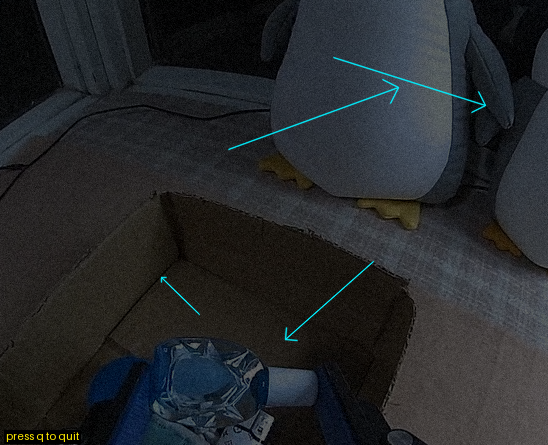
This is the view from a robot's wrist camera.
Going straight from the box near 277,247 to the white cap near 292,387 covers eleven centimetres.
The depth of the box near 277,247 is twenty centimetres.
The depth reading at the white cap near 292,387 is ten centimetres.
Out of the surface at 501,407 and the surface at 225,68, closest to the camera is the surface at 501,407.
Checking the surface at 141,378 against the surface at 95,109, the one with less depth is the surface at 141,378.
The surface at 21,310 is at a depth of twenty-three centimetres.
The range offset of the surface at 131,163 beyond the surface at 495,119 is twelve centimetres.
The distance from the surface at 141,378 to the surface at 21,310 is twenty-one centimetres.
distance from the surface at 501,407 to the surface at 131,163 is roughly thirty-nine centimetres
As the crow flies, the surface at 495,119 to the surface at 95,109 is fifty-one centimetres.
